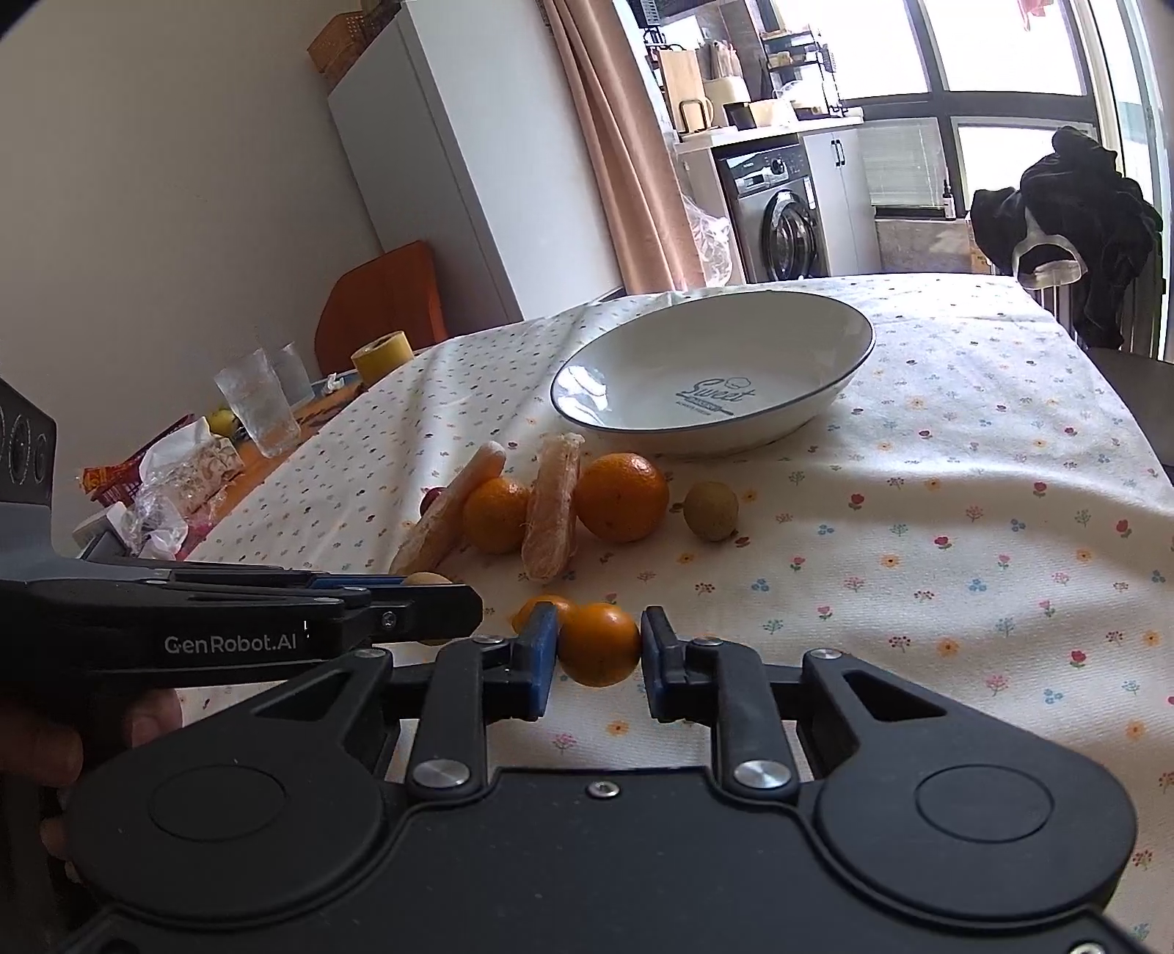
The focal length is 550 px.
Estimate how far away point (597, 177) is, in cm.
119.0
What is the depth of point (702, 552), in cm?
23.7
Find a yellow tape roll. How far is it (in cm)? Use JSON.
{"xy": [389, 352], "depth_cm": 65.5}
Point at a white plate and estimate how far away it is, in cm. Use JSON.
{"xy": [723, 372], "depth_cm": 36.7}
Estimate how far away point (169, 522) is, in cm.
47.5
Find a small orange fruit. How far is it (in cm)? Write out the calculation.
Pixel: (495, 508)
Edge pixels: (490, 553), (499, 477)
Size in the image = sqrt((499 - 490)^2 + (553 - 477)^2) = 77 px
True size ≈ 3.9 cm
Distance = focal length * true size / size in the image = 550 * 3.9 / 77 = 27.9 cm
